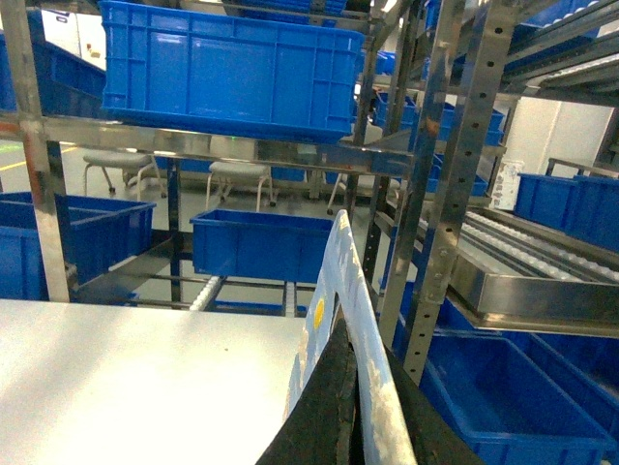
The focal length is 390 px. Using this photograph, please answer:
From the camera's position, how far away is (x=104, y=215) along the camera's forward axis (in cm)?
105.6

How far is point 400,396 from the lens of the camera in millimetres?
70

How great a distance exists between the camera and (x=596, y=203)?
1007 millimetres

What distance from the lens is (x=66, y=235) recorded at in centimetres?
72.5

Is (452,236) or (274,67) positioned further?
(452,236)

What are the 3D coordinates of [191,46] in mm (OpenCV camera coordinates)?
(-202, -310, 615)

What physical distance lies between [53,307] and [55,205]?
7.73 inches

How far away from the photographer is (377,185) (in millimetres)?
1354

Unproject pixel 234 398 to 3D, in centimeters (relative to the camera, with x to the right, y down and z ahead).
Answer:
(-12.4, 23.4, 57.2)

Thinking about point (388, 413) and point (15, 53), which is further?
point (15, 53)

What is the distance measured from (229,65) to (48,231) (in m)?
0.44

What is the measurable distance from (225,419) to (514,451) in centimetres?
66.4

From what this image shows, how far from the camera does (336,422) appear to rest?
6.5 centimetres

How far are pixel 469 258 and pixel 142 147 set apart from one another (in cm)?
61.1

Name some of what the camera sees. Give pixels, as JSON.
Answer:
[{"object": "similar pale-blue panel", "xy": [338, 281]}, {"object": "conveyor", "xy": [532, 247]}]

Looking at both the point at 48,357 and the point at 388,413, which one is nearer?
the point at 388,413

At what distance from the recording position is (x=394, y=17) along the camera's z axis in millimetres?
1097

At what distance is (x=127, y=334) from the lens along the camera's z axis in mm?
681
